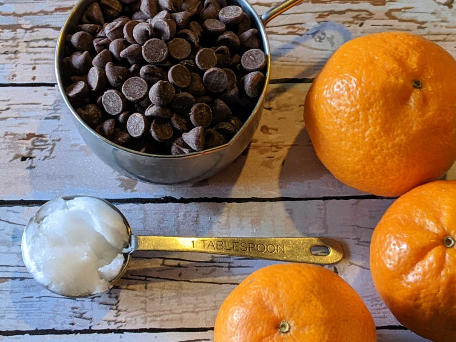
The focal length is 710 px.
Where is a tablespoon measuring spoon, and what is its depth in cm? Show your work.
Pixel: (110, 243)
Edges: (21, 245), (342, 252)
Size in pixels = √((342 - 21)² + (252 - 245)²) = 321 px
True size ≈ 12.7 cm
Depth = focal length · true size / size in pixels = 710 · 12.7 / 321 = 28.1 cm
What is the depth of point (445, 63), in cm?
26.3
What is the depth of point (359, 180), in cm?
27.2
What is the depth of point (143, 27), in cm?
27.2
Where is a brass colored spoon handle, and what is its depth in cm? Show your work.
Pixel: (246, 248)
Edges: (133, 242), (341, 251)
Size in pixels = √((341 - 133)² + (251 - 242)²) = 208 px
True size ≈ 8.3 cm
Depth = focal length · true size / size in pixels = 710 · 8.3 / 208 = 28.3 cm
